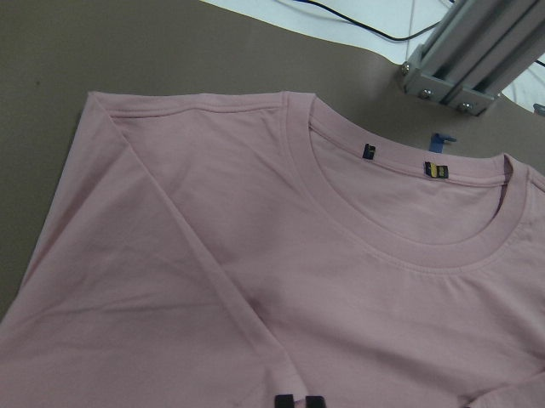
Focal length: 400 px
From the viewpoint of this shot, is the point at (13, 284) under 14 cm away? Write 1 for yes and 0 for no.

0

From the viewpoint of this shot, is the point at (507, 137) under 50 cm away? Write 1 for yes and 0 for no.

1

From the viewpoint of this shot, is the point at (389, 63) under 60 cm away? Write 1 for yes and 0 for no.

1

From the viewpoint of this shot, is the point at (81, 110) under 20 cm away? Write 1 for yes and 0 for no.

0

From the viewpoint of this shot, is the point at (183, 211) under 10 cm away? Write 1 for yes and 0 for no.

0

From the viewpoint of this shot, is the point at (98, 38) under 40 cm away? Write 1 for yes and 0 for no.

1

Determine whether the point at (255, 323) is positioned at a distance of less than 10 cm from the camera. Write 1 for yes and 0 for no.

0

